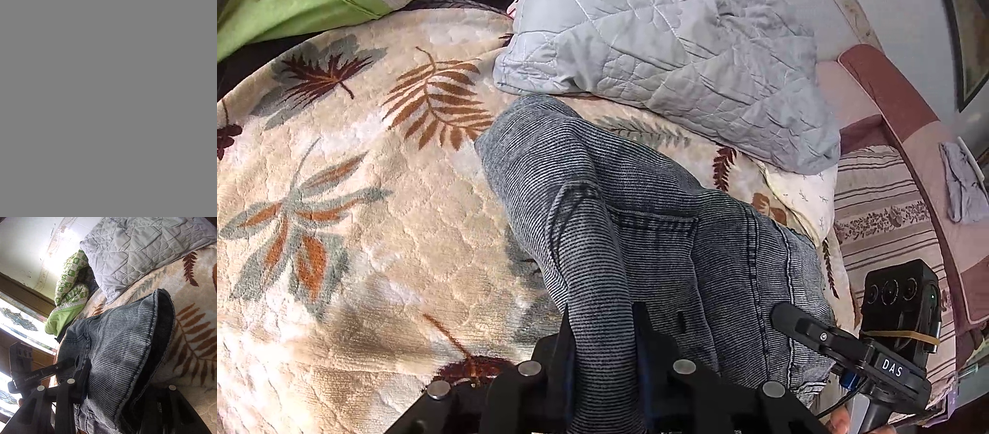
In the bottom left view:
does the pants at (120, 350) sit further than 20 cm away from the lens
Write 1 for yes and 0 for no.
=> 0
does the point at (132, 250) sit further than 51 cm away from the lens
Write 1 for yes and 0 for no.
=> 0
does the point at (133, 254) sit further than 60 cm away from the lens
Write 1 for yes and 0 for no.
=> 0
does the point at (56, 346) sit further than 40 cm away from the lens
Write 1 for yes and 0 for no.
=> 1
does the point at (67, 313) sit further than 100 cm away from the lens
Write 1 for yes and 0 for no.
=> 0
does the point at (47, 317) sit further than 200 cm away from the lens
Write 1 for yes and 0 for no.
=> 0
